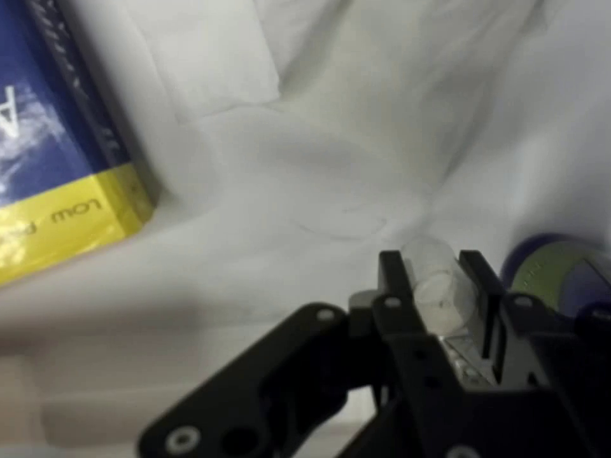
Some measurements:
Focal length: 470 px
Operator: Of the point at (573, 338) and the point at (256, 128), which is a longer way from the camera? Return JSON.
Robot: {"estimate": "point at (256, 128)"}
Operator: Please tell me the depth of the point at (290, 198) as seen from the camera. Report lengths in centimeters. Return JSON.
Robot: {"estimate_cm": 21.6}
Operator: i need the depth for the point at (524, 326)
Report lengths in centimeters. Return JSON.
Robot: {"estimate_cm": 10.9}
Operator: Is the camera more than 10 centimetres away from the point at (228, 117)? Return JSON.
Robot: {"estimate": true}
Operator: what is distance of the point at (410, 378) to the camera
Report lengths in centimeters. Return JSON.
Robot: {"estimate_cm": 8.8}
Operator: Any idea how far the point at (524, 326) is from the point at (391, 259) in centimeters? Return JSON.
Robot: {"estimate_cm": 5.4}
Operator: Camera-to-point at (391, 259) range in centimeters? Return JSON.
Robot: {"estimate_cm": 15.6}
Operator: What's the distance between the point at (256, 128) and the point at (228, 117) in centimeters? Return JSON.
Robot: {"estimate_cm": 1.3}
